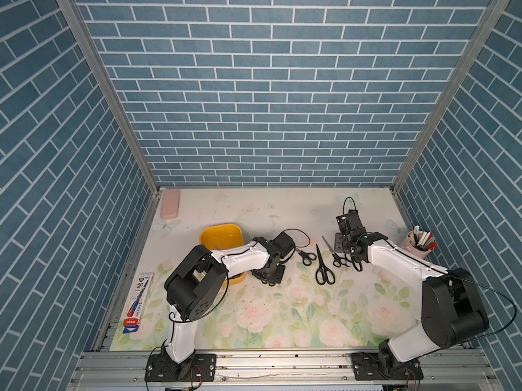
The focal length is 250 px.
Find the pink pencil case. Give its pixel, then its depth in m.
(170, 204), 1.136 m
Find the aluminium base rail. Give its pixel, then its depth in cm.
(253, 382), 73.5 cm
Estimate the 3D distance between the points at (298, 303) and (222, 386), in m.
0.336
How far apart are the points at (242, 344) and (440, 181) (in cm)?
92.8
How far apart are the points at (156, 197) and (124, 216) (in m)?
0.250
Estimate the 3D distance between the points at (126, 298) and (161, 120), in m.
0.677
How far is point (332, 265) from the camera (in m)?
0.975
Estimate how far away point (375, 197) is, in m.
1.223
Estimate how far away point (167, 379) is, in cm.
72.8
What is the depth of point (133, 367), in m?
0.764
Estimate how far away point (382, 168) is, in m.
1.193
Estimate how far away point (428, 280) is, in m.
0.481
